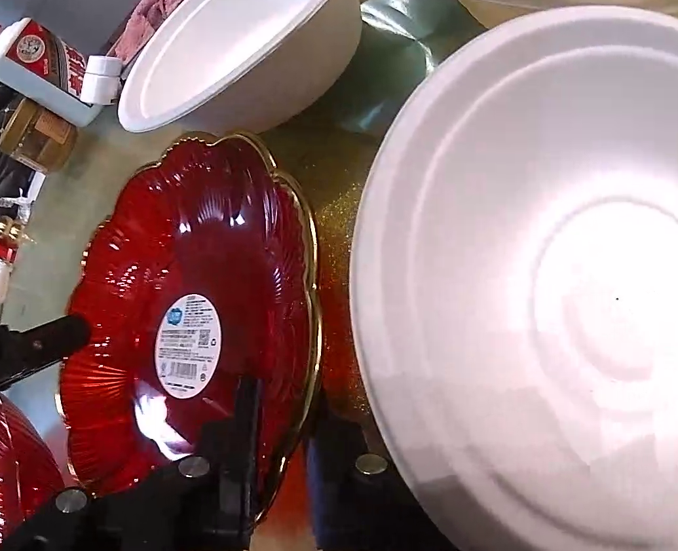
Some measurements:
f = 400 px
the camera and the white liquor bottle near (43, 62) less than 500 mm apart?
yes

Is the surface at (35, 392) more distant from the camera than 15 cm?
yes

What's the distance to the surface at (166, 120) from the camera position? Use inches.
5.5 in

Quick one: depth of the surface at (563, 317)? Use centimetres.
9.3 cm

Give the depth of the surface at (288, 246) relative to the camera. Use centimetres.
13.0 cm

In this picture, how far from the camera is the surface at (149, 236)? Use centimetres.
17.5 cm

